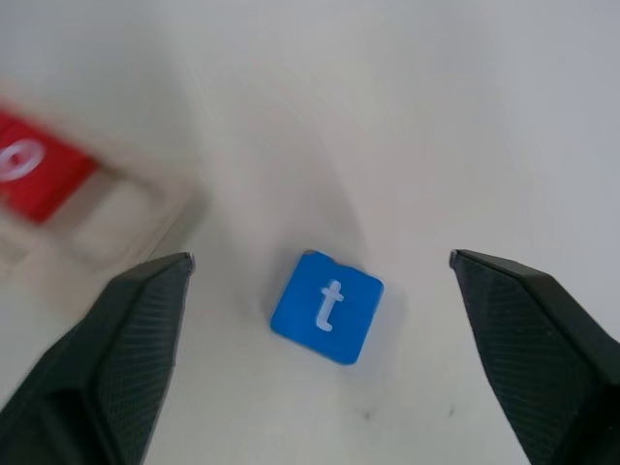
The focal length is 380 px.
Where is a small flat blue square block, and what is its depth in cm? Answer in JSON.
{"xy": [326, 306], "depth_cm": 13.4}
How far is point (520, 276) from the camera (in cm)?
7.6
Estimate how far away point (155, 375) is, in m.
0.08
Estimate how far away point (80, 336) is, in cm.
6.1
